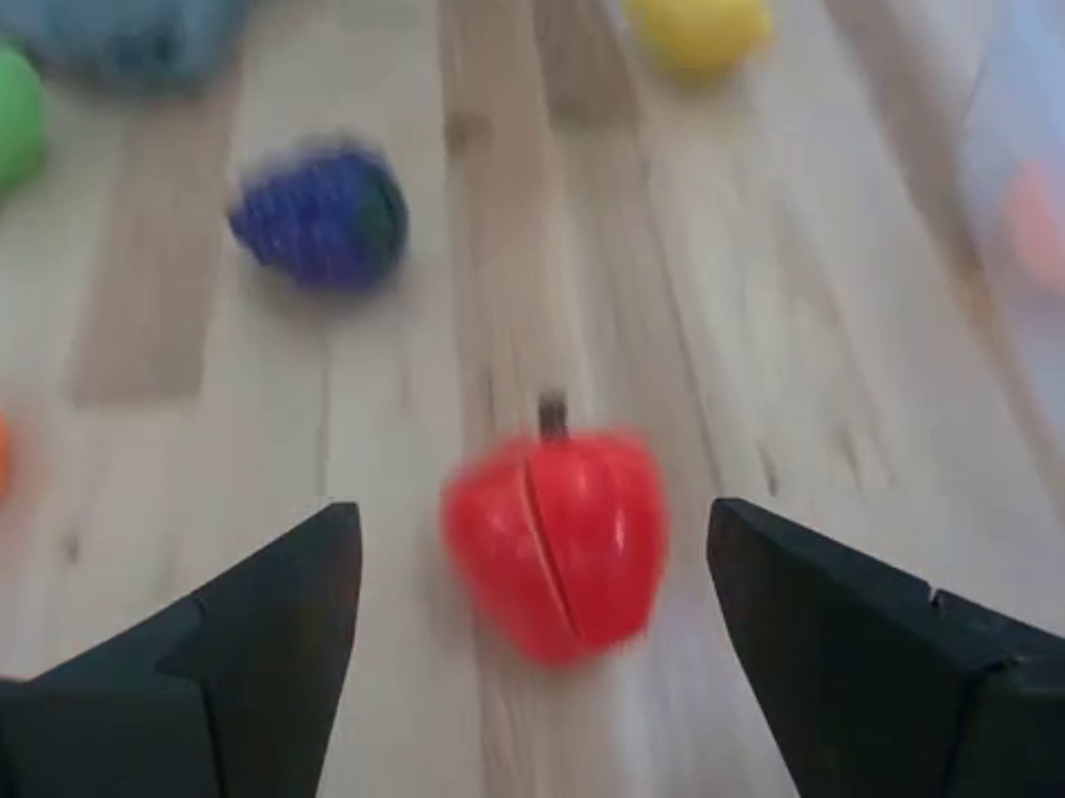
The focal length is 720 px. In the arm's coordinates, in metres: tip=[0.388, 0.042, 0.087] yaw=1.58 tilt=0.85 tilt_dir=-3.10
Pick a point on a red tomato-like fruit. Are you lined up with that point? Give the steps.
Red tomato-like fruit: pixel (555, 539)
Spot straight below the gripper: (519, 620)
Gap right in the picture ≈ 0.008 m
Gap up in the picture ≈ 0.015 m
Picture right, in the arm's axes = (cos(yaw), sin(yaw)) = (cos(1.58), sin(1.58)) = (-0.009, 1.000)
Picture up, in the arm's axes = (-sin(yaw), cos(yaw)) = (-1.000, -0.009)
Move = gap right · picture right + gap up · picture up = 0.008 · (-0.009, 1.000) + 0.015 · (-1.000, -0.009) = (-0.015, 0.008) m
Goal = tip + move = (0.388, 0.042) + (-0.015, 0.008) = (0.373, 0.050) m
Distance to move = √((-0.015)² + 0.008²) = 0.017 m
Lined up (within 0.02 m)? 0.017 < 0.02, so yes
